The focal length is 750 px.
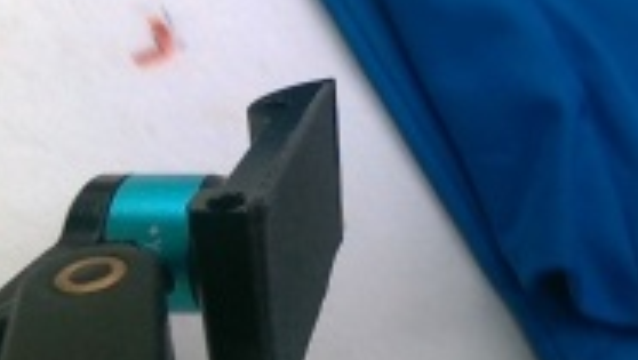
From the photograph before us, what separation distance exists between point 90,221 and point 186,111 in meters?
0.07

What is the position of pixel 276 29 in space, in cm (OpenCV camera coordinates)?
(-0.8, -3.2, 16.1)

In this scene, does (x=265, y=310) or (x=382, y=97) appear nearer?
(x=265, y=310)

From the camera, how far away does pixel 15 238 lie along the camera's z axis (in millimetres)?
136

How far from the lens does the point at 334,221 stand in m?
0.11

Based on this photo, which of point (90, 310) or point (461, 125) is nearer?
point (90, 310)

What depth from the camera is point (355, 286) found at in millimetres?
136

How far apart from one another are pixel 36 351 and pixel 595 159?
117mm

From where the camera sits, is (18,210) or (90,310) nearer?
(90,310)

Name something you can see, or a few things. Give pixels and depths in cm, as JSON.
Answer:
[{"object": "small red fleck", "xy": [159, 32], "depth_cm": 15.8}]

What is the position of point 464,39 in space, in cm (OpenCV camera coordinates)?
(3.1, -3.0, 15.5)

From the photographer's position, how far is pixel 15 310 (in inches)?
2.81

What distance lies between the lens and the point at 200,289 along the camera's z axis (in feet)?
0.26

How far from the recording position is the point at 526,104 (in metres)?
0.15

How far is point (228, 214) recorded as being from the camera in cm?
7.6

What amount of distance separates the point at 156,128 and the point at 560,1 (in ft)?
0.31

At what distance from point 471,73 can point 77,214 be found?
0.09 meters

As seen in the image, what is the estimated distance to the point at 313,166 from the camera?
0.318ft
